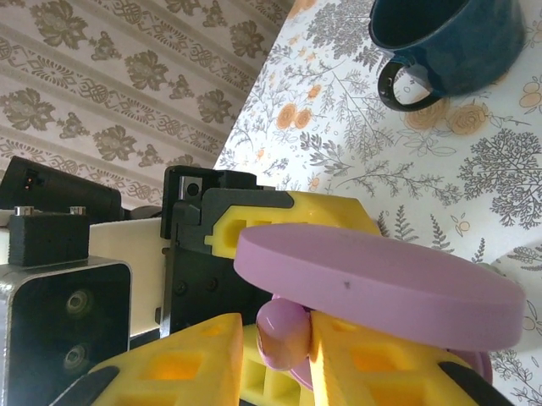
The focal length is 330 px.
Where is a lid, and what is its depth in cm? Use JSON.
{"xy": [407, 291], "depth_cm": 5.4}
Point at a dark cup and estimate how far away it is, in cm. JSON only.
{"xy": [456, 46], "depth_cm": 22.5}
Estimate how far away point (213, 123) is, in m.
0.666
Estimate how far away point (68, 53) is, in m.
0.513
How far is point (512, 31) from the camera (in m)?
0.234
